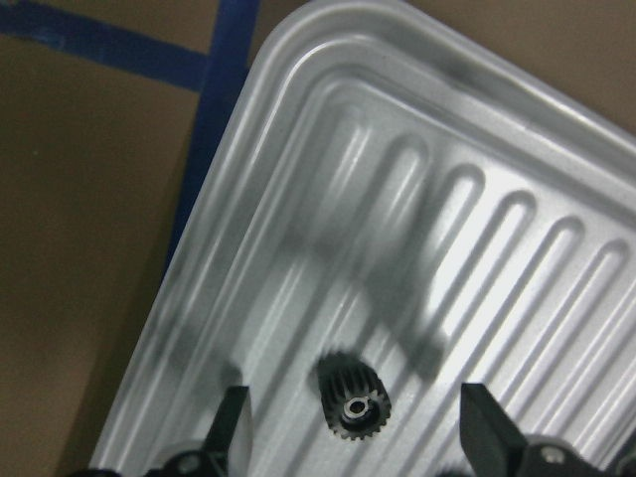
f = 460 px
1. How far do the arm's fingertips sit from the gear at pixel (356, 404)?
Roughly 0.8 centimeters.
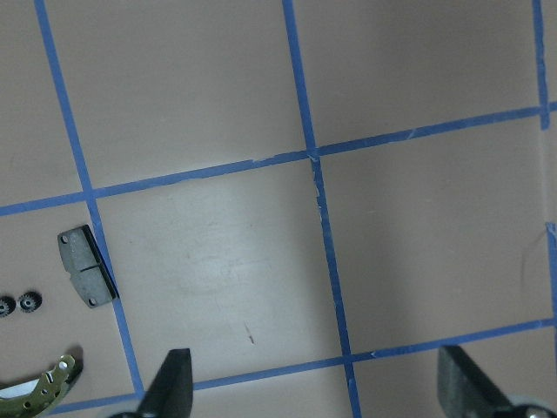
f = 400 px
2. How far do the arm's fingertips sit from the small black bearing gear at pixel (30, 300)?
Roughly 40.6 centimeters.
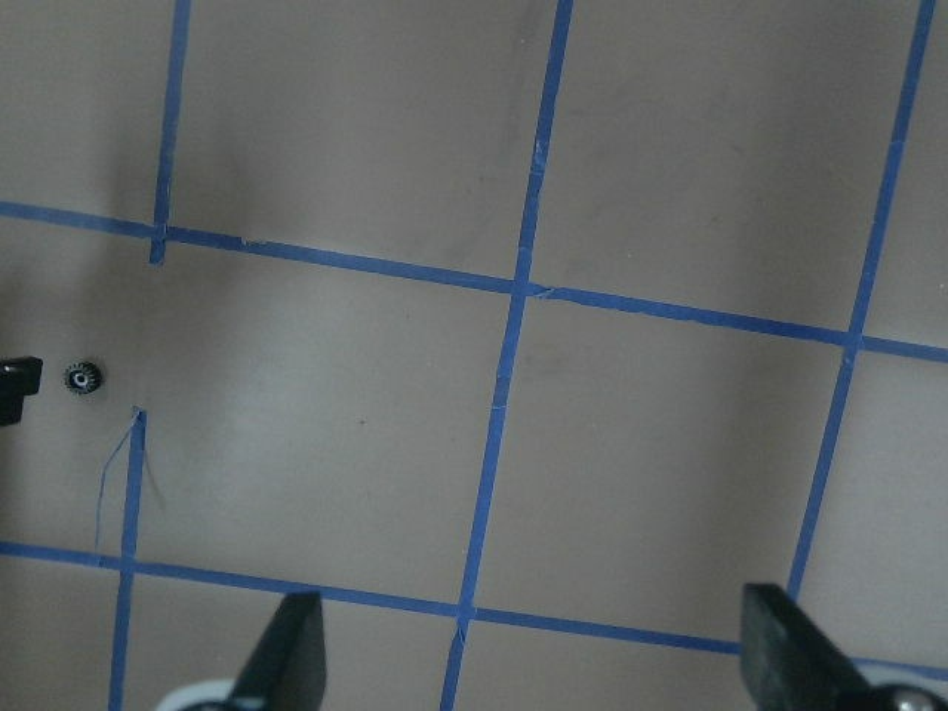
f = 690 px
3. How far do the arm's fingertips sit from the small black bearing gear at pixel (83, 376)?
Roughly 42.2 centimeters.
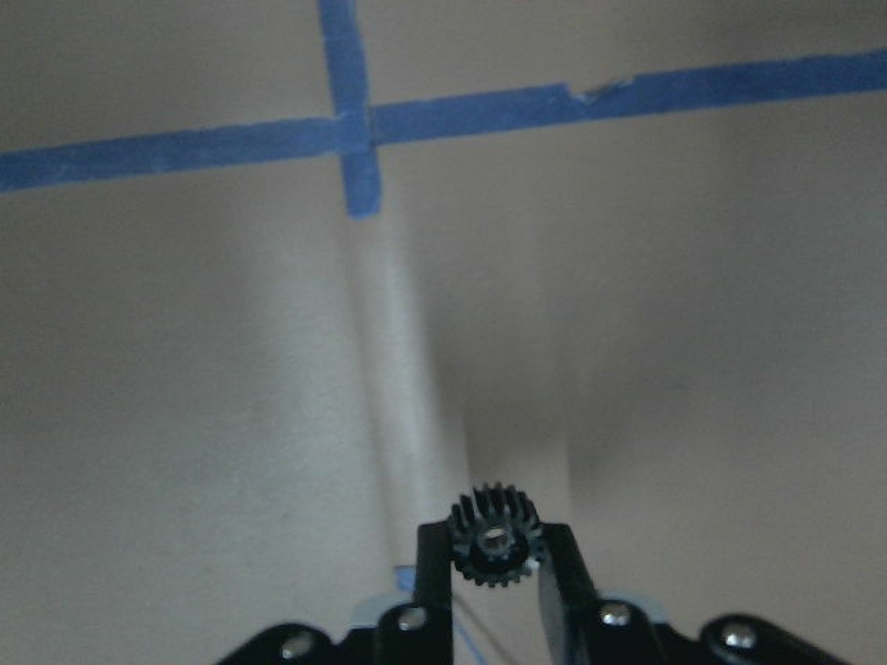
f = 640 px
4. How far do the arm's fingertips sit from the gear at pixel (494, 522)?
Roughly 2.0 centimeters.
